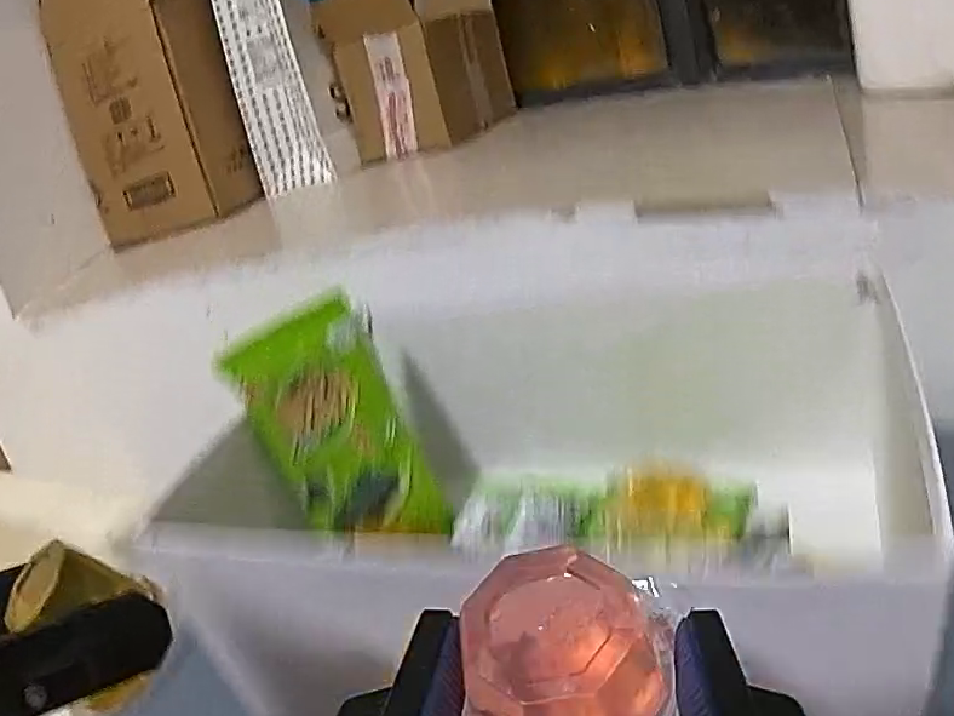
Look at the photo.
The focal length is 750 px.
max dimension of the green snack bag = 12 cm
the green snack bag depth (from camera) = 34 cm
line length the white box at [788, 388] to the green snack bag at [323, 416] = 23 cm
